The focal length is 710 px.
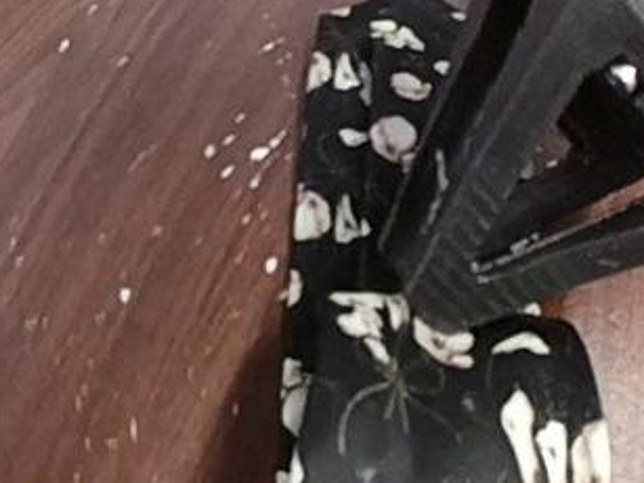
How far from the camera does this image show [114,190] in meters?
0.210

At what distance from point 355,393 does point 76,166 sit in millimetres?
130

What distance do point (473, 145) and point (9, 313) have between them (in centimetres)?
13.3

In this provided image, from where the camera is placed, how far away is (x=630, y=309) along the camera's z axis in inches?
7.80

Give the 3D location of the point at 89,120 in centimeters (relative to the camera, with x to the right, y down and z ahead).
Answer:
(-7.7, -4.1, 22.4)

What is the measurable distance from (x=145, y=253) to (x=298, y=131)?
6.4 cm

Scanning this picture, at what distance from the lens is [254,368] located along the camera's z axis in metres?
0.182

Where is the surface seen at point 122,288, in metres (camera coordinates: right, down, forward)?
(-0.056, 0.013, 0.192)

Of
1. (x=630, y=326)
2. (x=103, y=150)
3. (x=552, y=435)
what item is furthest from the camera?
(x=103, y=150)

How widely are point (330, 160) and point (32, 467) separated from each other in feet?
0.402

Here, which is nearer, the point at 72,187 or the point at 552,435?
the point at 552,435

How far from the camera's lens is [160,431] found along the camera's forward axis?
0.562 ft

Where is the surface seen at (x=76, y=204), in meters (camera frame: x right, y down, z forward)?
(-0.074, -0.012, 0.206)

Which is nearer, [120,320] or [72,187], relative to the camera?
[120,320]

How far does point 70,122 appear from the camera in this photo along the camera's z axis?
0.223 metres

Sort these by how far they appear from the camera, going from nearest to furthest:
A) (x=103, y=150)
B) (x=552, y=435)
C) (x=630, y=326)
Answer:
(x=552, y=435) → (x=630, y=326) → (x=103, y=150)

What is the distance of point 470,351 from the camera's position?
141mm

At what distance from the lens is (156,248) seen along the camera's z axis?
200 millimetres

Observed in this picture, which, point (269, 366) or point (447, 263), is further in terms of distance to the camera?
point (269, 366)

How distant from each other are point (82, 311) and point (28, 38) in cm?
12.1

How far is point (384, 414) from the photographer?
12.8 centimetres

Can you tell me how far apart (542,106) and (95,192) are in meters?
0.138

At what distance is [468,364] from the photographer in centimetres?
13.8
